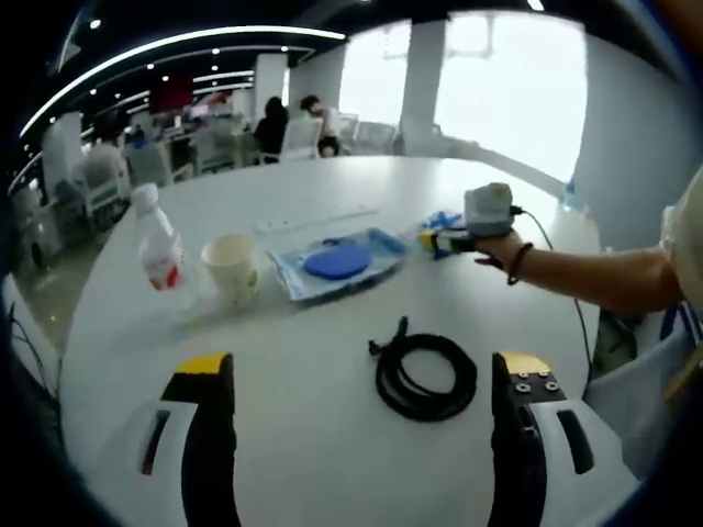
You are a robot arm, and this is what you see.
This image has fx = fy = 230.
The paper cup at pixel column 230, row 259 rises 3.1 in from the table.
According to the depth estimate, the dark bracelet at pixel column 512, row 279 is 10.9 in from the camera.
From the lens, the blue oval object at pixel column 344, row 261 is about 13.9 in away.
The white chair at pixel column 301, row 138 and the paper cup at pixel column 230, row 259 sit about 80.1 in from each other.
